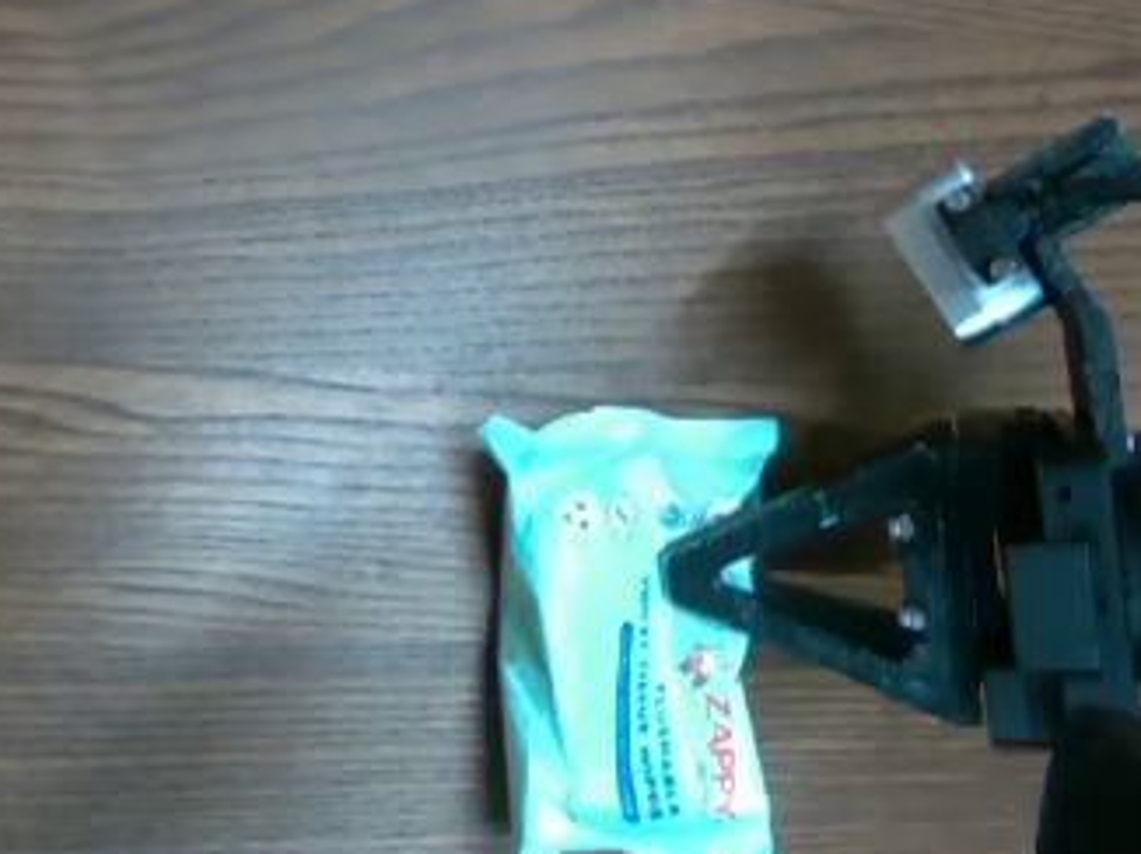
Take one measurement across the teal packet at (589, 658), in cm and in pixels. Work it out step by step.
Physical span ≈ 6.4 cm
Edges: (498, 663), (743, 651)
Apparent span = √((743 - 498)² + (663 - 651)²) = 245 px
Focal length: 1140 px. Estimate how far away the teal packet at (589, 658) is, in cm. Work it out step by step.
Distance = focal length · physical span / apparent span = 1140 · 6.4 / 245 = 29.8 cm
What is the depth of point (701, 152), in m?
0.340
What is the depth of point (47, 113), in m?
0.296
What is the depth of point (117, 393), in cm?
29.1
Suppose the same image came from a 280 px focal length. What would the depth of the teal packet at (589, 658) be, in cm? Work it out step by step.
Distance = focal length · physical span / apparent span = 280 · 6.4 / 245 = 7.3 cm
